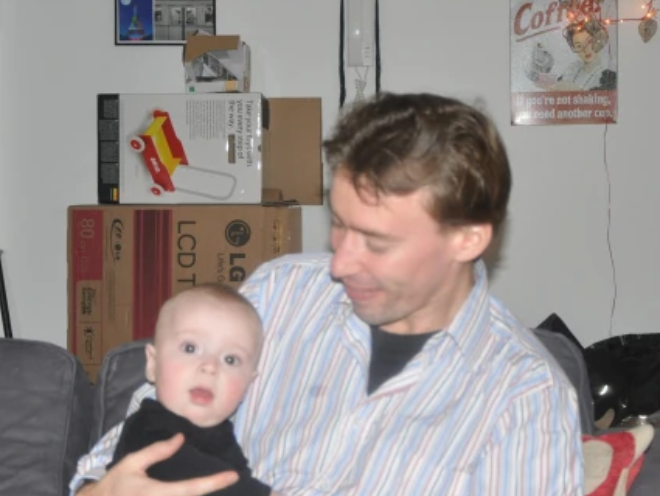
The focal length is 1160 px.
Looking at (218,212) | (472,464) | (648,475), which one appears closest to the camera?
(472,464)

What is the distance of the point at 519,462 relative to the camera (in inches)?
56.4

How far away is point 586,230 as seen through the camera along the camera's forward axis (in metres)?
4.31

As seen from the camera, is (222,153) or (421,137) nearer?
(421,137)

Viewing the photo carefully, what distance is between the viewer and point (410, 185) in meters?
1.49

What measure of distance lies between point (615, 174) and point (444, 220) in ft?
9.66

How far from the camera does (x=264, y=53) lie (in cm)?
432

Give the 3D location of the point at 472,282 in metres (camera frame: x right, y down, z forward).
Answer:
(0.20, 0.05, 1.64)

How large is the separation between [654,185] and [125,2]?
2.08 meters

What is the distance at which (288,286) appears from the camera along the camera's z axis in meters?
1.72

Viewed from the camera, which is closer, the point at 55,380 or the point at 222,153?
the point at 55,380

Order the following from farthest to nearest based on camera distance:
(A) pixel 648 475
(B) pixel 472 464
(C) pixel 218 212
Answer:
(C) pixel 218 212 > (A) pixel 648 475 > (B) pixel 472 464

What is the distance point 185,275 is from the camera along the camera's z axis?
3.94 m

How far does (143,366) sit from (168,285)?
2096 mm

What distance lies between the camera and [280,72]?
14.2 feet

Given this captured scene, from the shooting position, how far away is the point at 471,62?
430 cm

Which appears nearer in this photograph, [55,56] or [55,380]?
[55,380]

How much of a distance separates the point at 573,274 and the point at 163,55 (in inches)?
68.1

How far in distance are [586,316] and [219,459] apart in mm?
2952

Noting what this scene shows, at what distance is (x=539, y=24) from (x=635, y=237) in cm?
86

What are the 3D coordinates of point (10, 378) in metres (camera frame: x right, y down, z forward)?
(-0.52, 0.21, 1.86)

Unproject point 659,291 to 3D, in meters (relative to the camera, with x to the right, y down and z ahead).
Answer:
(1.23, 0.16, 4.30)

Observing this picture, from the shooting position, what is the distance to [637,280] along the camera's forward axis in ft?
14.1
